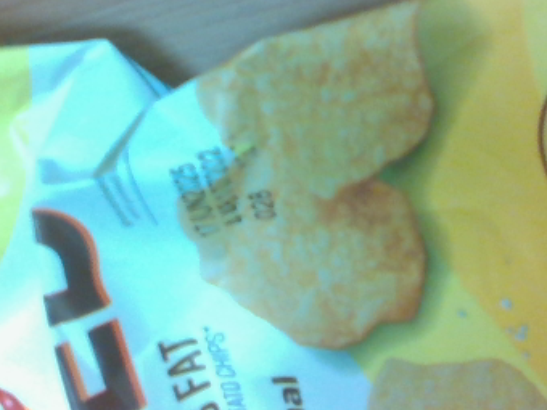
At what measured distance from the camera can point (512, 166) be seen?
12.1 cm

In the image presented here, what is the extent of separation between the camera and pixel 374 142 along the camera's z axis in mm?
131

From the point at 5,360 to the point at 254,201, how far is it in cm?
5.5

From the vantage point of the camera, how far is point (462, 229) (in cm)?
12.9

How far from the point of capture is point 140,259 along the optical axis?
0.153 meters

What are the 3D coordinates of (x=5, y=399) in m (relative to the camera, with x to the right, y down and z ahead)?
(-0.046, 0.034, 0.169)

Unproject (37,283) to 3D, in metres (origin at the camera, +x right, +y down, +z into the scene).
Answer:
(-0.038, 0.013, 0.156)

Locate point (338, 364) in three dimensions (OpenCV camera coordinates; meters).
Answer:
(0.010, 0.024, 0.152)

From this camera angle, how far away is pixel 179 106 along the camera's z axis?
5.56 inches

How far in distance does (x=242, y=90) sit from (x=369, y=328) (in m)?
0.040

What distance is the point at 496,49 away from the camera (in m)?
0.116

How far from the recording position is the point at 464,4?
0.116m

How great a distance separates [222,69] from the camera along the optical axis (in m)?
0.138

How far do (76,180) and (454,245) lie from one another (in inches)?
2.22

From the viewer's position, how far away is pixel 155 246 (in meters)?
0.152

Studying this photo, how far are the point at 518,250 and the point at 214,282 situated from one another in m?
0.050

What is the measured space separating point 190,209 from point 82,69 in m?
0.030

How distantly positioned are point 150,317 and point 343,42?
0.058 m
